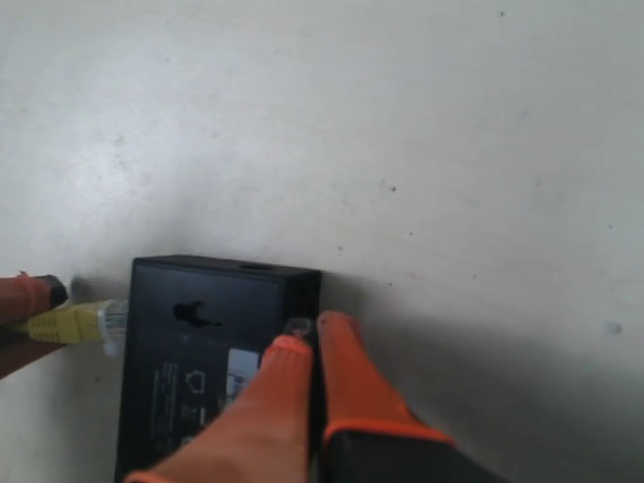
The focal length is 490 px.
farther from viewpoint the spot at (524, 96) vs the spot at (32, 425) = the spot at (32, 425)
the spot at (611, 150) camera distance = 11.9 cm
distance the spot at (32, 425) to the spot at (178, 188) = 11.6 cm
distance from camera to the spot at (475, 432) = 13.0 cm
depth at the spot at (343, 221) = 14.6 cm
the spot at (178, 188) distance from viewpoint = 17.2 cm
